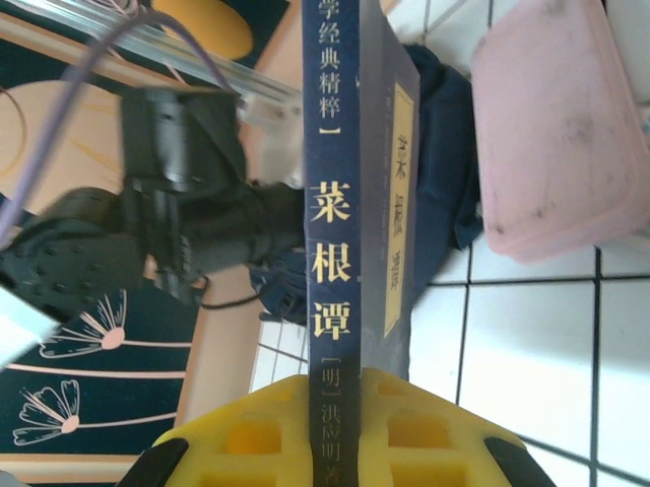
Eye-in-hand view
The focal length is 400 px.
Who's farther from the camera here, the pencil case located at 559,133 or pixel 358,442?
Answer:
pencil case located at 559,133
Is the gap between the camera and pixel 530,201 smaller than 20in?
Answer:
yes
Who's closer to the camera, pixel 253,186 or the book located at 330,203?
Answer:
book located at 330,203
Where along the depth axis is the backpack located at 446,174, counting from the camera, in inches?
Answer:
13.0
depth of pixel 226,329 relative to pixel 190,201, how much more
Give it in inches.
Answer:
20.7
Is it pixel 87,23 or pixel 317,335 that's farther from the camera?
Answer:
pixel 87,23
